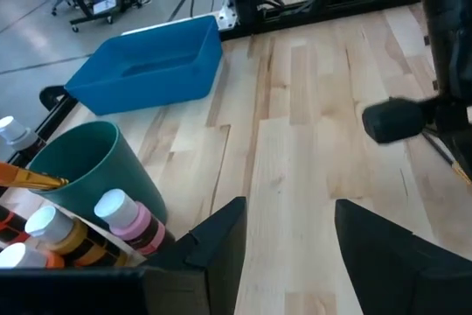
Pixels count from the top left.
Q: The orange-bristled brush at (5, 174) is fixed in place. Closer to the camera or farther from it: which way does the cup at (89, 157) have to go to reach it?
A: closer
Q: To bring the orange-bristled brush at (5, 174) into line with the stationary gripper, toward which side of the picture should it be moved?
A: right
Q: Is the cup at (89, 157) left or right of the fingertips from this viewpoint?
A: left
